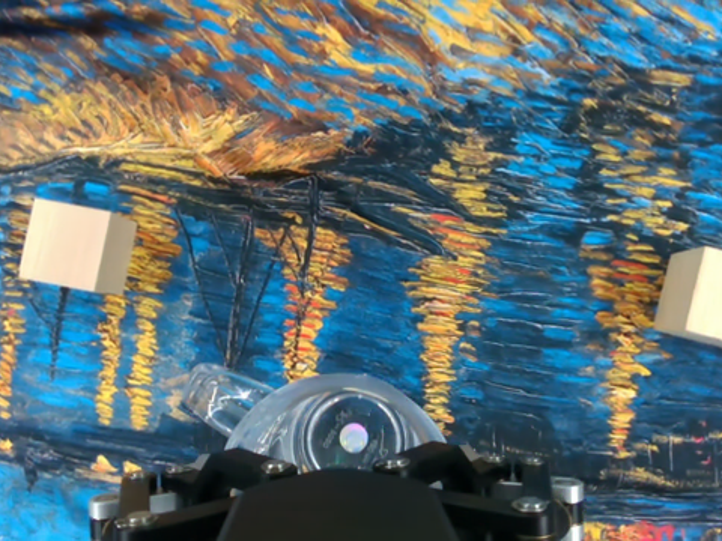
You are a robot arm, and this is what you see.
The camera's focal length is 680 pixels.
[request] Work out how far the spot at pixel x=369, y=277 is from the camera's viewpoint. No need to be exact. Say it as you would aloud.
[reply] fifty-four centimetres
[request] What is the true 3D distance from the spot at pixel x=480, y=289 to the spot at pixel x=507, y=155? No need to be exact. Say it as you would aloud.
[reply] eleven centimetres
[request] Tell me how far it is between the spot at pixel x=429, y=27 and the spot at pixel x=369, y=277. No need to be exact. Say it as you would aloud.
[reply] twenty-one centimetres
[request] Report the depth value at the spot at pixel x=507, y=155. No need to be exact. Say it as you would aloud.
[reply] fifty-five centimetres
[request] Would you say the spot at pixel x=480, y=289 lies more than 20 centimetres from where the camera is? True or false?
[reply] true
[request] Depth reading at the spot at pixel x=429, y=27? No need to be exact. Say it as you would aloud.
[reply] fifty-six centimetres
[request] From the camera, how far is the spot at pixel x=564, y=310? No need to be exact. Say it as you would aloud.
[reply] fifty-four centimetres
